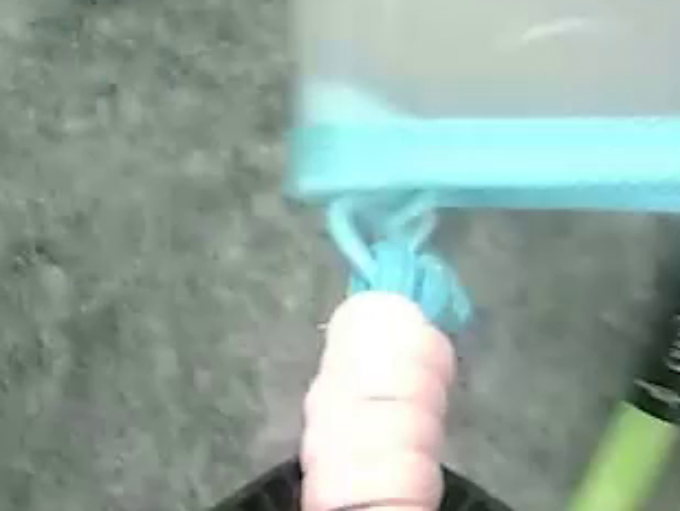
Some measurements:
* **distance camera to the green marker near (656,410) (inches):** 7.7
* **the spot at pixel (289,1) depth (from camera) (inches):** 7.6
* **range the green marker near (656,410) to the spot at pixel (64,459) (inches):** 4.8
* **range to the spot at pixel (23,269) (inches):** 8.0
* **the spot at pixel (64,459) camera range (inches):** 8.3
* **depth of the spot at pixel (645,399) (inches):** 7.7
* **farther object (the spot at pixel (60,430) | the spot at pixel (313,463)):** spot at pixel (60,430)
